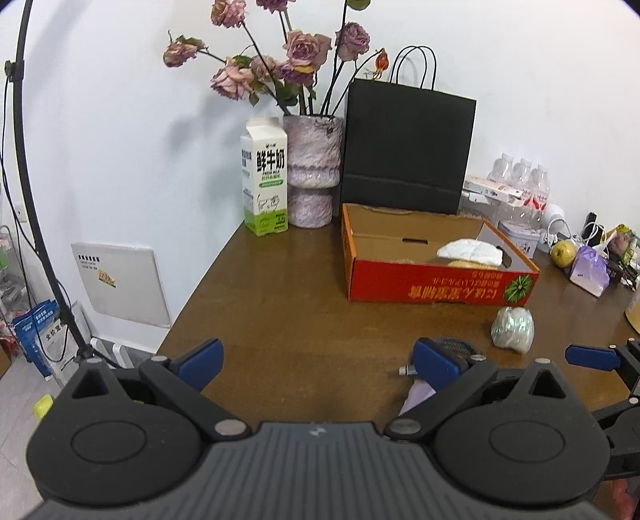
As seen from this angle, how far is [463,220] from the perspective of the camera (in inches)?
23.19

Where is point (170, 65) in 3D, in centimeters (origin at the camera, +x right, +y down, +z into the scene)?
(-27.8, -37.7, 41.5)

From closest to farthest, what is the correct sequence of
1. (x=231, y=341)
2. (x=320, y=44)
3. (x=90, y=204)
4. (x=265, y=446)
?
(x=265, y=446), (x=231, y=341), (x=320, y=44), (x=90, y=204)

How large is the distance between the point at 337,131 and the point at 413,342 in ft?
1.38

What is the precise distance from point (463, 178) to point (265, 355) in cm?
50.5

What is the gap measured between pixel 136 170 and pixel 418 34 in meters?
0.82

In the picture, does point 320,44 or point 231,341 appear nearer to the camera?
point 231,341

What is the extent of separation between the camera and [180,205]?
757 millimetres

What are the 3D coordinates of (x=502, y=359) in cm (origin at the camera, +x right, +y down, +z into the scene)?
(24.5, 12.4, 32.9)

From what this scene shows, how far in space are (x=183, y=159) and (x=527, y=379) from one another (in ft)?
2.66

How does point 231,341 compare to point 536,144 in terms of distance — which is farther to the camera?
point 536,144

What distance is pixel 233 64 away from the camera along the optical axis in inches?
15.20

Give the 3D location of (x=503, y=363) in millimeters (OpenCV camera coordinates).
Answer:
(244, 128, 323)

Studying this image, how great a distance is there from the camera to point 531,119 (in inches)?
21.61

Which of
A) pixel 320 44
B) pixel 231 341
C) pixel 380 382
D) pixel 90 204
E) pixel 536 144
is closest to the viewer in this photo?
pixel 380 382

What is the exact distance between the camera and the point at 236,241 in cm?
57.6

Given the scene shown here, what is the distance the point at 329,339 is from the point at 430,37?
671mm

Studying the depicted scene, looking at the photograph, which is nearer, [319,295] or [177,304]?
[319,295]

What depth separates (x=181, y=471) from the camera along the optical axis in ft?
0.14

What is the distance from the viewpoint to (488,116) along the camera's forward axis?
1.871ft

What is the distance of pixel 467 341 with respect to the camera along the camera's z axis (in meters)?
0.36

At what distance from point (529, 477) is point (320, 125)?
57.3 centimetres

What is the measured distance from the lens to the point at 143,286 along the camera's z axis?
90.5cm
